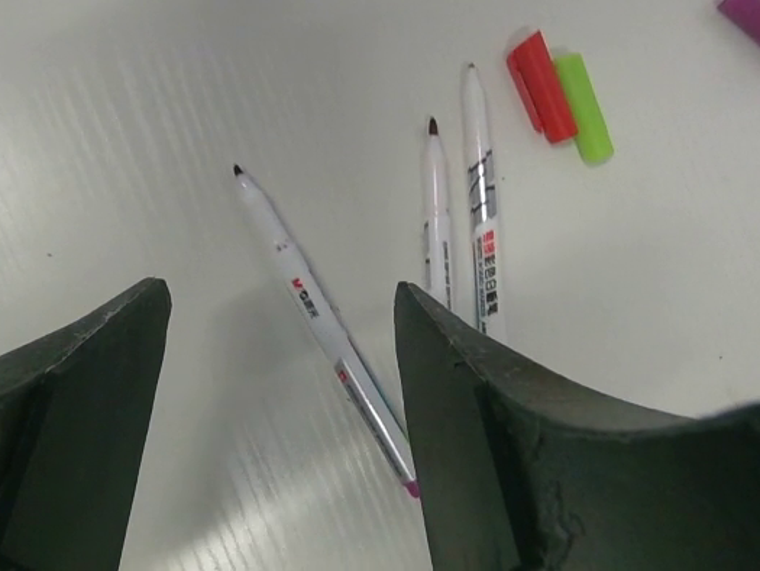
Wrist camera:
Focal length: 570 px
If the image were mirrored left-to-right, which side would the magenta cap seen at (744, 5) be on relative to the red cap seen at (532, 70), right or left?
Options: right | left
left
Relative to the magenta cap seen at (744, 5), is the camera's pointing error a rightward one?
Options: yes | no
no
